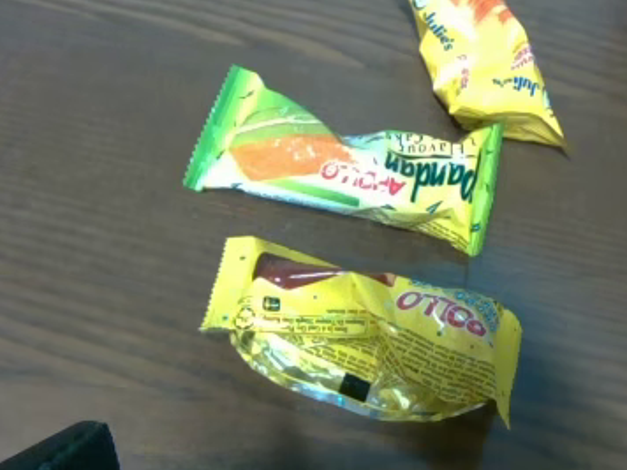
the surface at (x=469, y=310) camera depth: 187 mm
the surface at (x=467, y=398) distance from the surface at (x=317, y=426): 51 mm
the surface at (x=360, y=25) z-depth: 309 mm
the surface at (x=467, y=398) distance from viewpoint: 176 mm
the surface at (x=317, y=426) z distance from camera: 191 mm
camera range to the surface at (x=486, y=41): 260 mm
